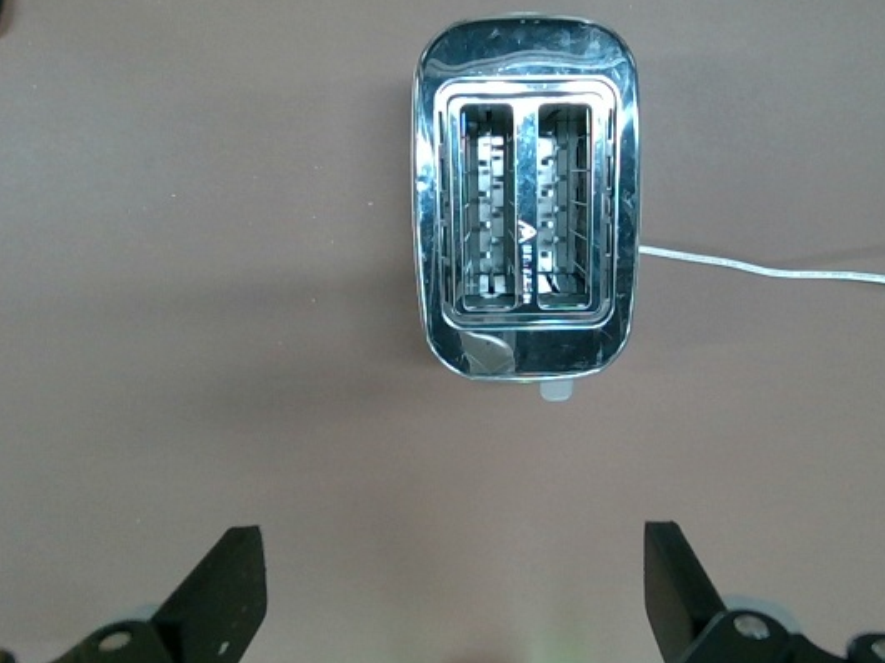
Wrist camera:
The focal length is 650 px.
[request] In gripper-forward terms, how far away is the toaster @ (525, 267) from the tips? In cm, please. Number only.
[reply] 29.2
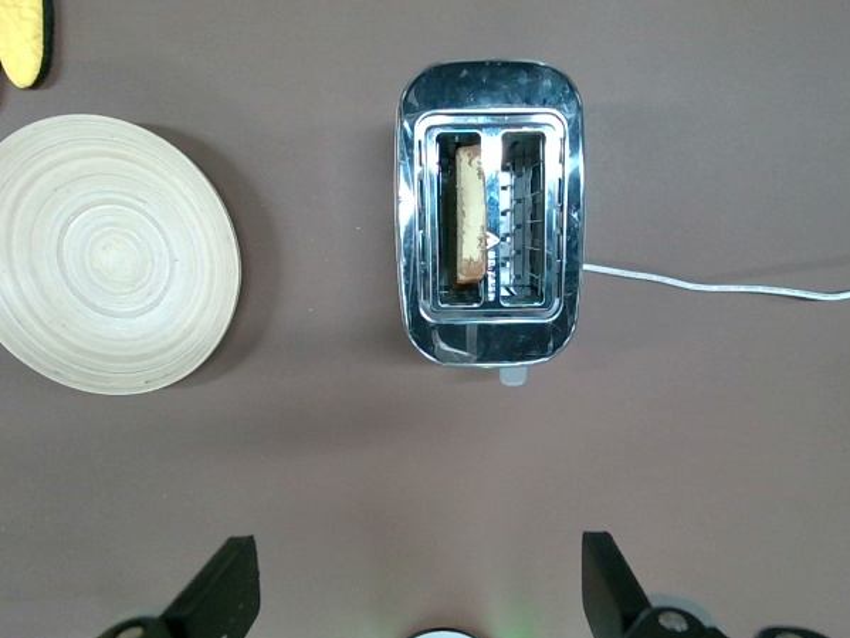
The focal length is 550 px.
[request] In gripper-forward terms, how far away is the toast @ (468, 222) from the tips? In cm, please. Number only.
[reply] 29.3
